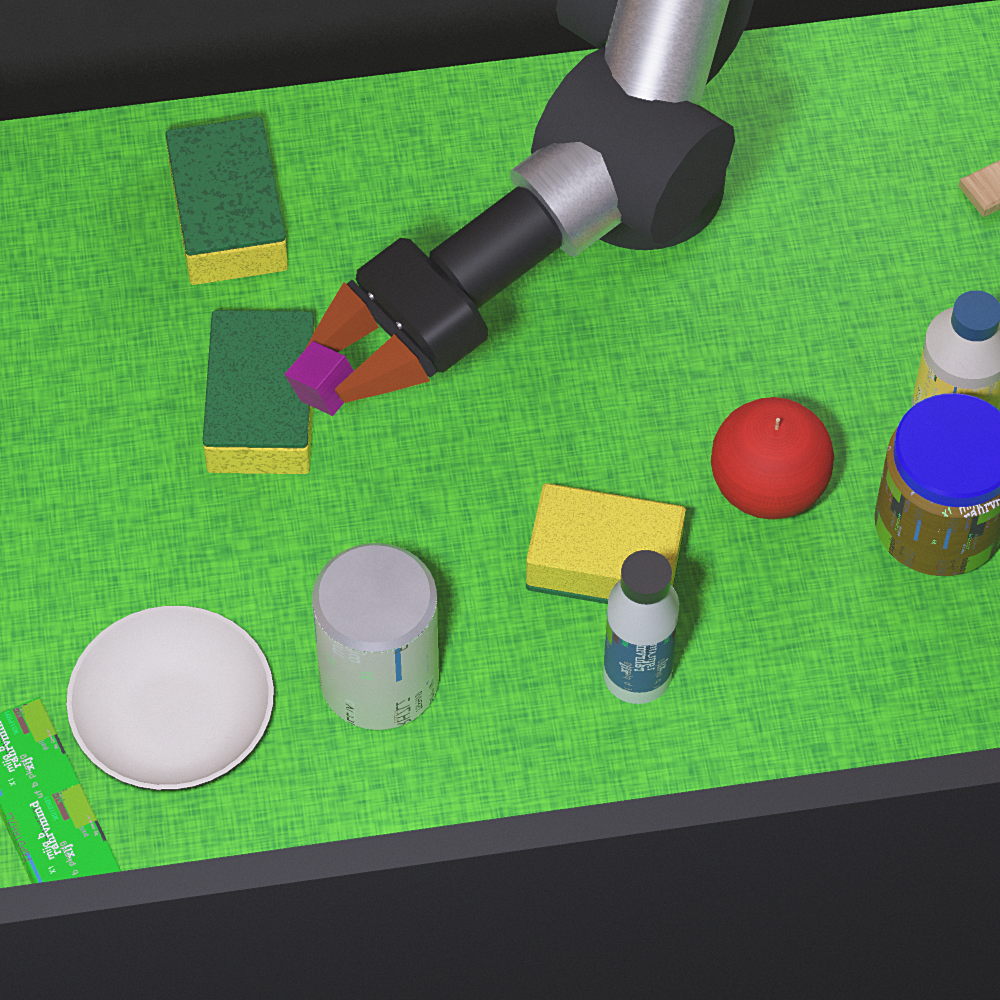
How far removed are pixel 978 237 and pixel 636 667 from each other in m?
0.431

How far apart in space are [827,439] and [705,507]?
0.094 metres

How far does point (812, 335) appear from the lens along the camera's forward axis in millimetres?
2145

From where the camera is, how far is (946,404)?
200.1 cm

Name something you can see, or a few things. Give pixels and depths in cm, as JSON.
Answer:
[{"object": "sponge", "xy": [596, 540], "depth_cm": 202.0}, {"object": "block", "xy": [319, 377], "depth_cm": 193.1}]

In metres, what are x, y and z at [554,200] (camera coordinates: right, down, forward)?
(0.033, -0.179, 1.937)

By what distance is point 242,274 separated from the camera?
216.2 cm

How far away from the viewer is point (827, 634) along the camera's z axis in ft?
6.661

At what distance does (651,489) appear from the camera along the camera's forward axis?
82.04 inches

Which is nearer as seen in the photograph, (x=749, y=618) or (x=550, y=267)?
(x=749, y=618)

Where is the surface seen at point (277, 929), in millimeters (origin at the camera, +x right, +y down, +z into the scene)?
(-119, 229, 1727)

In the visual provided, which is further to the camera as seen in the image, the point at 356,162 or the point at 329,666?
the point at 356,162

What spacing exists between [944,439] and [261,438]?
43.0cm

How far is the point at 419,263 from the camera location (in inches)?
76.83

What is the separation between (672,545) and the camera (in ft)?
6.624

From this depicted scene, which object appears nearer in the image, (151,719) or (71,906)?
(71,906)

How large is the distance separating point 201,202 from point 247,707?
0.365 meters

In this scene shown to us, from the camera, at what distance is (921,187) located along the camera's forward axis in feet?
7.244
